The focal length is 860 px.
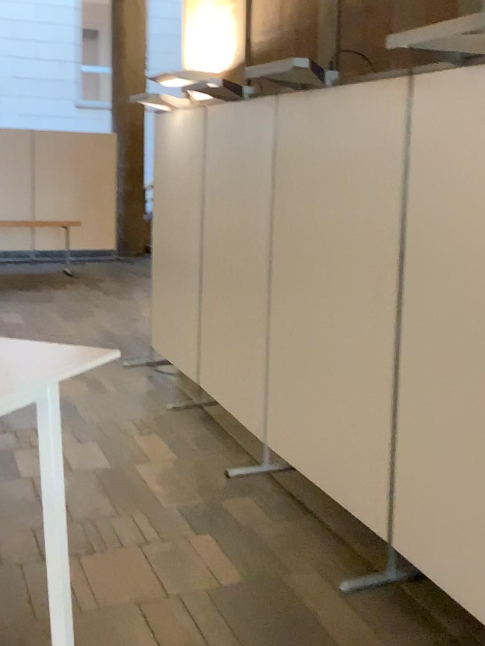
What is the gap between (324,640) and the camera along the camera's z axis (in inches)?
117

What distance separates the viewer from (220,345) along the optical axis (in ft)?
16.3

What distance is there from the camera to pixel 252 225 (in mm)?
4454

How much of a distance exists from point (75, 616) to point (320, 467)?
4.27ft

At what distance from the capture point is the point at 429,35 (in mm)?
2346

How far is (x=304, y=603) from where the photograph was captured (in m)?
3.19

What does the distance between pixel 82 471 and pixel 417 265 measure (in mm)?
2184

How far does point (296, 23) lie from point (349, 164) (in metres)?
1.34

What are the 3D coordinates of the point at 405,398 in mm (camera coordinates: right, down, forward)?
(607, 280, 3190)

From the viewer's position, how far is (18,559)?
3.53 m

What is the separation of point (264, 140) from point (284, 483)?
173cm

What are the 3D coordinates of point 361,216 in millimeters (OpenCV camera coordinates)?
(482, -430, 3436)

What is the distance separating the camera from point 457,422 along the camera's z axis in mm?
2881

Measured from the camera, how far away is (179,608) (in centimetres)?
317

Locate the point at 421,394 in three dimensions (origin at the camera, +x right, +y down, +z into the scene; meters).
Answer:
(0.65, 0.26, 3.08)

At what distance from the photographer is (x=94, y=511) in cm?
400
